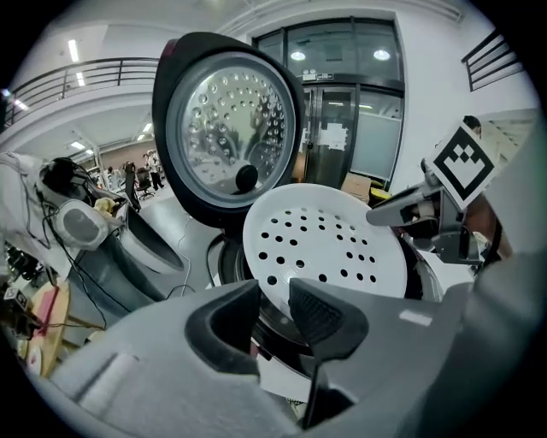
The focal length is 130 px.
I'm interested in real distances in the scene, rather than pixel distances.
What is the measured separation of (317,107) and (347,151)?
1.145 m

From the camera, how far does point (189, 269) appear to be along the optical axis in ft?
3.880

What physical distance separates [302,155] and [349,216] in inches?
121.32

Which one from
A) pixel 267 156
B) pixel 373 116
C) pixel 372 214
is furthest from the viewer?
pixel 373 116

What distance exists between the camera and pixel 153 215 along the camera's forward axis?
217.2 cm

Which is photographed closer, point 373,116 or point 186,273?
point 186,273

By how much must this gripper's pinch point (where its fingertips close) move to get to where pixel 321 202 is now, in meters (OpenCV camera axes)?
(0.063, -0.074, 0.066)

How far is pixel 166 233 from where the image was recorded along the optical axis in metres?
1.661

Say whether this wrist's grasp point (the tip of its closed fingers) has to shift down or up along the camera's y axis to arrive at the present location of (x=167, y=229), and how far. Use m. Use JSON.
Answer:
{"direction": "down", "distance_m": 0.154}

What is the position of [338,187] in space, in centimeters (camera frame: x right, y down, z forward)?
(151.9, -67.3, 272.2)

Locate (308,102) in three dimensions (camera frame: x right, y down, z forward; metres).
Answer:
(0.783, -2.479, 2.169)

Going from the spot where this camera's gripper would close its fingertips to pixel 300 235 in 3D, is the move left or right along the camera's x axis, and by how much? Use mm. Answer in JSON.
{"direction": "right", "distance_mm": 27}

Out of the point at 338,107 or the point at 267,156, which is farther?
the point at 338,107

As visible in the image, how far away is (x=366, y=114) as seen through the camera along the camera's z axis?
175.0 cm

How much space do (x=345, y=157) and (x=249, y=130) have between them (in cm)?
290.4

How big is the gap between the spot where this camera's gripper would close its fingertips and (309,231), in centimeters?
7.1

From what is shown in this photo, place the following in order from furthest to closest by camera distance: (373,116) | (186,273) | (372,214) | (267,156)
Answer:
(373,116) > (186,273) > (267,156) > (372,214)

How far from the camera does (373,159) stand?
6.830 feet

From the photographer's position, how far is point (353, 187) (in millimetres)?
2031

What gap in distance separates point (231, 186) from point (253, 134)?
3.67 inches

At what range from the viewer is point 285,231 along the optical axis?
0.497ft

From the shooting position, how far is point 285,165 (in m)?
0.260

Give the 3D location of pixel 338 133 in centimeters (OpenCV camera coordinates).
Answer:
(138.0, -171.4, 219.9)

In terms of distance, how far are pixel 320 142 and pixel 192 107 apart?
3037mm

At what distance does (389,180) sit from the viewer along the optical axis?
6.640ft

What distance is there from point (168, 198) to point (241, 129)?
3.810m
